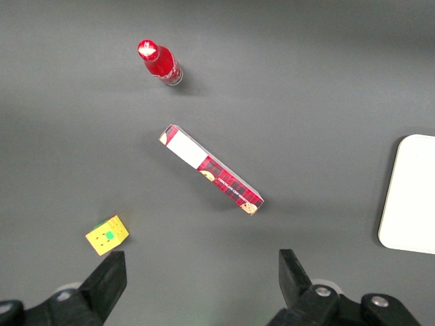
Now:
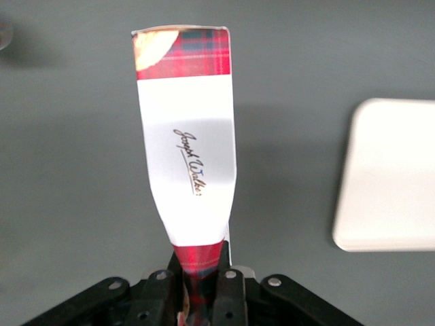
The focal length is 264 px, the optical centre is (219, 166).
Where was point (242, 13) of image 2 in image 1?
[309, 72]
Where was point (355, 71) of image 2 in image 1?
[383, 107]
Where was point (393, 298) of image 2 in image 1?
[423, 285]
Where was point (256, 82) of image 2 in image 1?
[316, 113]
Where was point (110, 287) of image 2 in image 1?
on the gripper
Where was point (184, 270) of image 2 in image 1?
on the gripper
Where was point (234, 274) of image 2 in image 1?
on the gripper
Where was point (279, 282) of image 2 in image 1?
on the gripper
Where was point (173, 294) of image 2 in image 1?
on the gripper
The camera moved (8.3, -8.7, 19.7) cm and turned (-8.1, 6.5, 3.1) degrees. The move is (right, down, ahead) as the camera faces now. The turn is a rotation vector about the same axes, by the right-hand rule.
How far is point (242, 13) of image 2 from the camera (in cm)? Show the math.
Same point in image 1: (309, 72)
Lens distortion: small
Without the rotation = (309, 72) rotated by (8.1, -6.5, -3.1) degrees = (275, 27)
Disparity in x = 275 - 242 = 33 px
Pixels from centre = 275 - 219 = 56 px
Depth = (focal length * move right - pixels from centre * move ahead) / disparity = (264 * 8.3 - 56 * 19.7) / 33 = (2191.2 - 1103.2) / 33 = 1088 / 33 = 33.0 cm
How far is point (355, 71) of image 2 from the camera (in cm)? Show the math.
Same point in image 1: (383, 107)
Lens distortion: small
Without the rotation = (383, 107) rotated by (8.1, -6.5, -3.1) degrees = (346, 63)
Disparity in x = 346 - 355 = -9 px, too small to triangulate
Depth: about 35.9 cm
